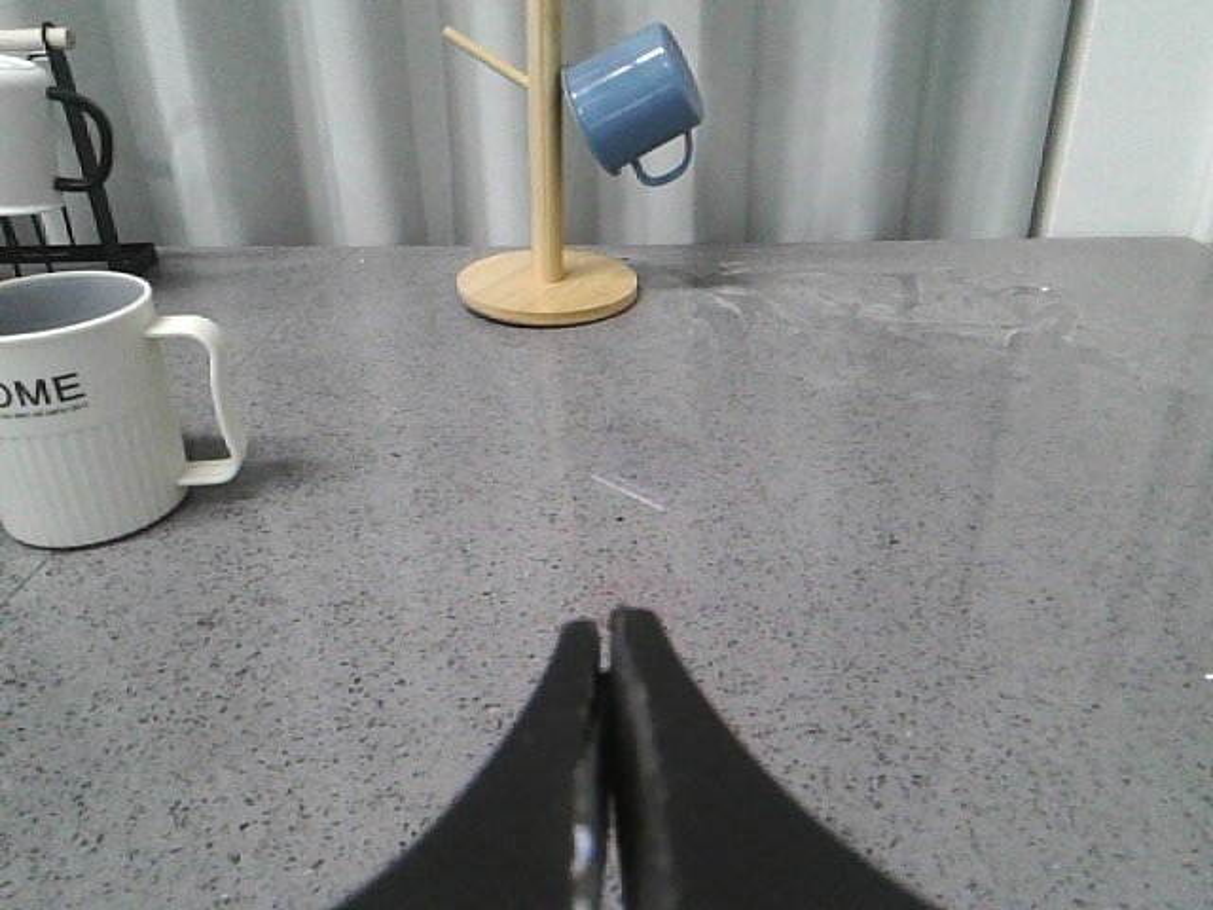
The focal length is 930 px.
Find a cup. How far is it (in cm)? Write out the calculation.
Location: (86, 435)
Edge pixels: (123, 273), (123, 537)
Size in the image = 537 − 273 = 264 px
Physical size ≈ 11.2 cm
Distance = focal length × physical size / size in the image = 930 × 11.2 / 264 = 39.5 cm
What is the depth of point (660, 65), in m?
0.56
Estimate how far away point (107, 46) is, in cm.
73.0
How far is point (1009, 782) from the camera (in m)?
0.28
